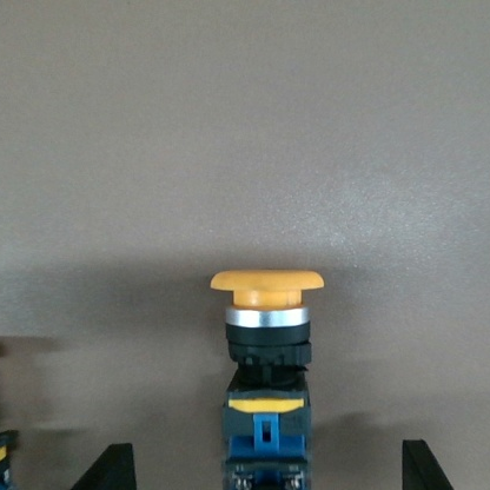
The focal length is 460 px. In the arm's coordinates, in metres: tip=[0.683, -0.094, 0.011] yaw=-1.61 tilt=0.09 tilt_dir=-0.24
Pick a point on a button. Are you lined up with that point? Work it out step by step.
Button: pixel (266, 390)
Spot straight below the gripper: (268, 450)
Offset right in the image ≈ 0.000 m
Offset up in the image ≈ 0.025 m
Image right, in the arm's axes = (cos(yaw), sin(yaw)) = (cos(-1.61), sin(-1.61)) = (-0.039, -0.999)
Image up, in the arm's axes = (-sin(yaw), cos(yaw)) = (0.999, -0.039)
Move = offset right × image right + offset up × image up = 0.000 × (-0.039, -0.999) + 0.025 × (0.999, -0.039) = (0.025, -0.001) m
New position = tip + move = (0.683, -0.094) + (0.025, -0.001) = (0.708, -0.095) m
Length of the move = √(0.025² + (-0.001)²) = 0.025 m
Lined up (within 0.02 m)? 0.025 ≥ 0.02, so no
